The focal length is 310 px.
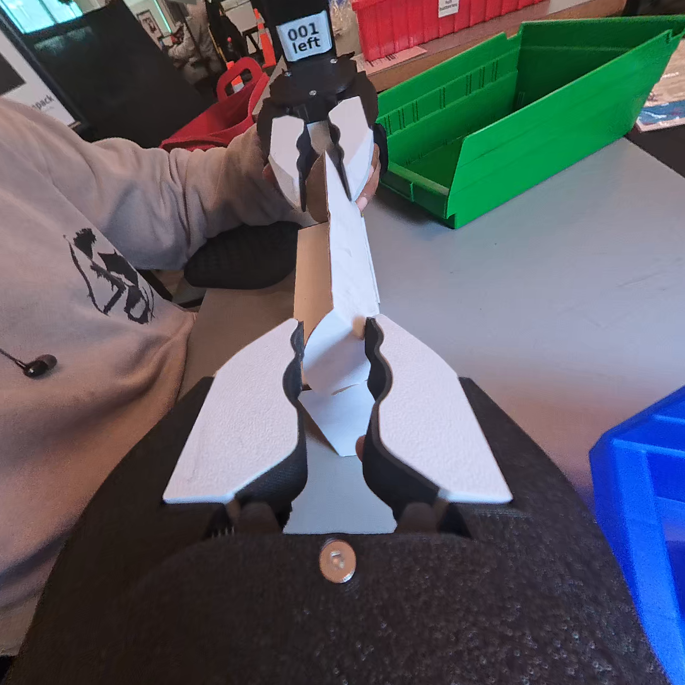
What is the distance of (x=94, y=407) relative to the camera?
0.266 metres

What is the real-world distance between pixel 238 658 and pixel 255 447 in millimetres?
37

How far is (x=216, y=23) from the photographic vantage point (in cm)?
309.9

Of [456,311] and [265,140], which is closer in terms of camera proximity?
[265,140]

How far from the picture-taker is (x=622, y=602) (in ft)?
0.162

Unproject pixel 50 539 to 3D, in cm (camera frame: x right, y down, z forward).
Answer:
(-21.0, 14.1, 22.0)

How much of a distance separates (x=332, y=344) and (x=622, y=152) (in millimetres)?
471

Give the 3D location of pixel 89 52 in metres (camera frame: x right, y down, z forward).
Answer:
(-0.663, -0.760, 0.806)

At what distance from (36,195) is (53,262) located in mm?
78

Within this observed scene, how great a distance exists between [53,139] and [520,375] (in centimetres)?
51.8

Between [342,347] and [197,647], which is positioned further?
[342,347]

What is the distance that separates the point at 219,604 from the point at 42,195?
16.68 inches

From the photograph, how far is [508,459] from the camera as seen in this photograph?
2.77 inches

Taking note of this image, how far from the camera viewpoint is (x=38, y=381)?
24.3 cm

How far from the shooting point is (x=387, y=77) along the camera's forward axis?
65.5 cm

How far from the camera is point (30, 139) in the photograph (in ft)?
1.017

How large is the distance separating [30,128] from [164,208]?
0.435 ft

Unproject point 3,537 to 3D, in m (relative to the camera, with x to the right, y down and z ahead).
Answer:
(-0.224, 0.129, 0.202)

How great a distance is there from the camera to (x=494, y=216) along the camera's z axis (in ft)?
1.198

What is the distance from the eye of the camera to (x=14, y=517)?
208 millimetres

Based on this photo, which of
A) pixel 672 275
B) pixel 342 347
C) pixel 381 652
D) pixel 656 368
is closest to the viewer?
pixel 381 652

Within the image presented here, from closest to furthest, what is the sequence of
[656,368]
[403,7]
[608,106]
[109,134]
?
1. [656,368]
2. [608,106]
3. [403,7]
4. [109,134]

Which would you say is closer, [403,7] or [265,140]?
[265,140]
